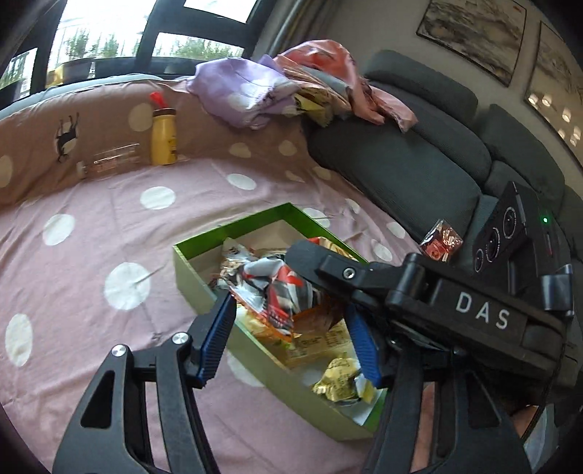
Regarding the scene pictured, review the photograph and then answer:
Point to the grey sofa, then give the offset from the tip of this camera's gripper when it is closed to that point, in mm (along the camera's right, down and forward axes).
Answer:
[400,164], offset (378, -294, 551)

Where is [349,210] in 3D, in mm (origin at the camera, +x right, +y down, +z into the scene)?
(157, -79, 602)

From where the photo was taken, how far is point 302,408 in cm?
16.9

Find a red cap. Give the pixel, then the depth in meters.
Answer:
(158,100), 0.377 meters

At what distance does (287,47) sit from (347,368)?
139.4cm

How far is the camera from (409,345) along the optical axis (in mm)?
69

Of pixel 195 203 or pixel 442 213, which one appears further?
pixel 442 213

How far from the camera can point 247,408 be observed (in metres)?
0.17

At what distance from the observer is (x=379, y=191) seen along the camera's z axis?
0.71 m

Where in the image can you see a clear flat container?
(113, 162)

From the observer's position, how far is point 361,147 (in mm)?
729

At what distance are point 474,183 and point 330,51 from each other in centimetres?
73.6

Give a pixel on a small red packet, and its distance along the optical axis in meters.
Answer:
(441,240), 0.559 meters

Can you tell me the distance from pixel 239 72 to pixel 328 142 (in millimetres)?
413

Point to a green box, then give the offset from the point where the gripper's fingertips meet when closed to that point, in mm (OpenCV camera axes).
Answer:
[189,273], offset (-101, -1, 72)

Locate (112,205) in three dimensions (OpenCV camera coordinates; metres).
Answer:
(-0.314, -0.059, 0.294)

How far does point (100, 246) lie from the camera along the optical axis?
9.21 inches

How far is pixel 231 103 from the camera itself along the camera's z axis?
473 millimetres

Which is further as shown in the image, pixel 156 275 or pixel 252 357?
pixel 156 275

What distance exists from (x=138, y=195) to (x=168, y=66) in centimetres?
102.7

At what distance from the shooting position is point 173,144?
0.44 m
